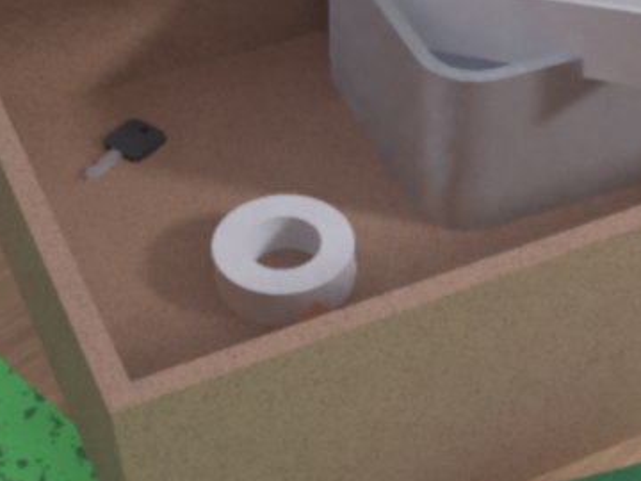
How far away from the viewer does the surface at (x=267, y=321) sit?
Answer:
In this image, the depth of the surface at (x=267, y=321) is roughly 22.1 inches.
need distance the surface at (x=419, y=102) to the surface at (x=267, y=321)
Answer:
Straight-line distance, the surface at (x=419, y=102) to the surface at (x=267, y=321): 4.3 inches.
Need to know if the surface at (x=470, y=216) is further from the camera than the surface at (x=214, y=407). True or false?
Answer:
true
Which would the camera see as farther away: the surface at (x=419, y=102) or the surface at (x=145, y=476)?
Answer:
Of the surface at (x=419, y=102) and the surface at (x=145, y=476), the one sitting further away is the surface at (x=419, y=102).
